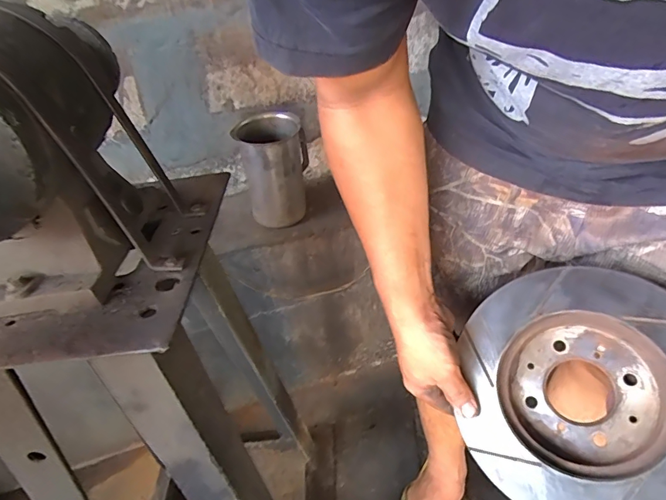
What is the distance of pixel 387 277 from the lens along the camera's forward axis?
448mm

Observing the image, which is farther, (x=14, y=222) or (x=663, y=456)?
(x=663, y=456)

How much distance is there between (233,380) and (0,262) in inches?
30.25

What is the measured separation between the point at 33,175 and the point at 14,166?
0.041 feet

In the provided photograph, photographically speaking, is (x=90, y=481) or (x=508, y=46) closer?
(x=508, y=46)

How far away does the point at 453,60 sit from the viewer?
455mm

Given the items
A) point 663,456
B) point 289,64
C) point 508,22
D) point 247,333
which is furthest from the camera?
point 247,333

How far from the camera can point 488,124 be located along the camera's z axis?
1.498 feet

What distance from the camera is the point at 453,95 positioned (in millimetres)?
472

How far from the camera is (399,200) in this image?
1.412ft

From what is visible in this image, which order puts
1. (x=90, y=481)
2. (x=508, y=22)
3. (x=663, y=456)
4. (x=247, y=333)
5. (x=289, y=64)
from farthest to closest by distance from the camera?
(x=90, y=481) > (x=247, y=333) > (x=663, y=456) > (x=289, y=64) > (x=508, y=22)

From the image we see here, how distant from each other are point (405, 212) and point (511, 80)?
0.155 metres

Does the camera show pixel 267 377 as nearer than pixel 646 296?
No

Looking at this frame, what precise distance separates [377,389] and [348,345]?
6.08 inches

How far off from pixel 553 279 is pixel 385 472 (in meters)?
0.708

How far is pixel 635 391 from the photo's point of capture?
446 millimetres

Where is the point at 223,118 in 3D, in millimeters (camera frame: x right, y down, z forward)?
(-225, -270, 882)

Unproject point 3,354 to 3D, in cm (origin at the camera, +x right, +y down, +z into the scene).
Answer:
(-26.4, 8.4, 34.2)

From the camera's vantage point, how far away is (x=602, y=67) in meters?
0.238

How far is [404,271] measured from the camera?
1.463ft

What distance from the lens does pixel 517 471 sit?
0.442 meters

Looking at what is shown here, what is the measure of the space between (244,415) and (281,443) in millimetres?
156

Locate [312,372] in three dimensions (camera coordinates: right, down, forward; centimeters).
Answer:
(-5.4, 33.1, 115.3)
